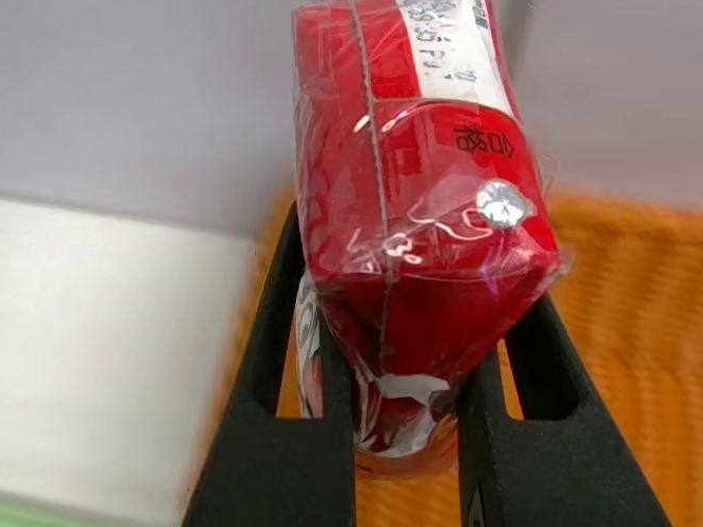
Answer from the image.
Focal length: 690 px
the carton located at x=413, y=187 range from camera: 71 millimetres
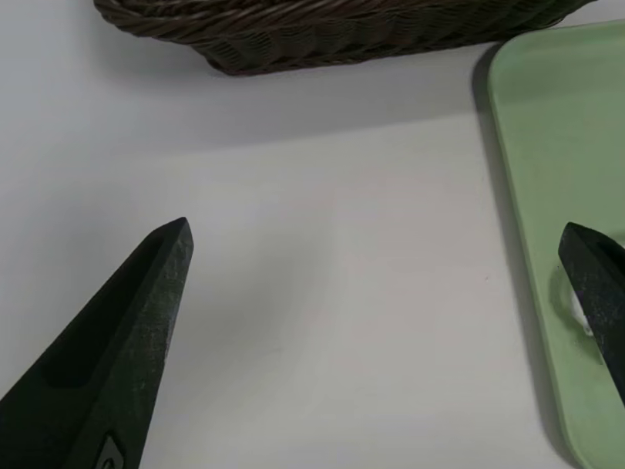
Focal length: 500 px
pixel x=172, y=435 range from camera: 275 millimetres
